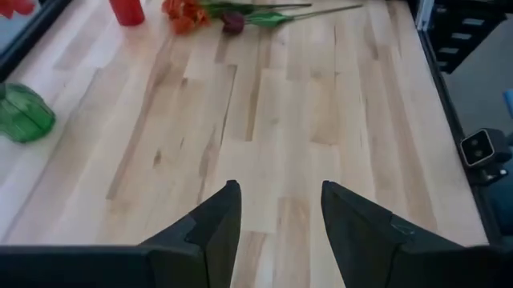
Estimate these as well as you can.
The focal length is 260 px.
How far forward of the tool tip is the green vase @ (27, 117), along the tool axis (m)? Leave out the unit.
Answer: 0.236
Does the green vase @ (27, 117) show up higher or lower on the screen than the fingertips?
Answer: higher
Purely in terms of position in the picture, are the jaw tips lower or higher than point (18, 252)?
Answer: higher
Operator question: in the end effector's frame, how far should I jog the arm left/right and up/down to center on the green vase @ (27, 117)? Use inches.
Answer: 12.5 left, then 1.0 down
